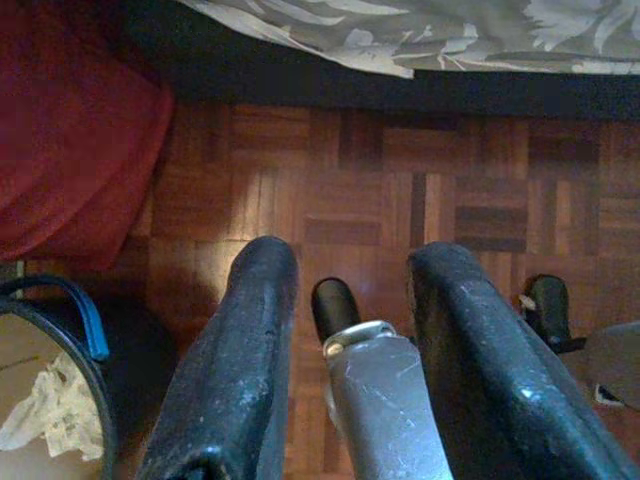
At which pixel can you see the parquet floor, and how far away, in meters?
(350, 179), 0.670 meters

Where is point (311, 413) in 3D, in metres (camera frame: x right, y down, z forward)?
(-0.014, 0.284, 0.657)

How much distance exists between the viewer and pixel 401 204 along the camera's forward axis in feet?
2.204

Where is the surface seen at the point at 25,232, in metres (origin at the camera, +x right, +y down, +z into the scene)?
(-0.332, -0.008, 0.454)

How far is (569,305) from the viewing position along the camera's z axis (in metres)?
0.675

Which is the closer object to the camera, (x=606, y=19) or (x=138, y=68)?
(x=606, y=19)

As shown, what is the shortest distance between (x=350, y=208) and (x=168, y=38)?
0.355m

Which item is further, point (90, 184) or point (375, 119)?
point (375, 119)

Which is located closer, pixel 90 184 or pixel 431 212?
pixel 90 184

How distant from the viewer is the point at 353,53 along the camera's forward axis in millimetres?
444

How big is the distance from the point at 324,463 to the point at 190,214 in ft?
1.514

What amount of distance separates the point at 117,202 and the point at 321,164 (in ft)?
1.032

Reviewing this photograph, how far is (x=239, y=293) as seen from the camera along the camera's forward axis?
0.072 m

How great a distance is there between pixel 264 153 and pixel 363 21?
1.012 feet

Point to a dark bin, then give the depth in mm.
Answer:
[50,399], 500 mm

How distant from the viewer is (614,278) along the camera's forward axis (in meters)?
0.676

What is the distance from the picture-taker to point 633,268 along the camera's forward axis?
2.222 feet

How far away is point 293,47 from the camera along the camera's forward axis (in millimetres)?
445

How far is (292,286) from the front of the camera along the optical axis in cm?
8.7
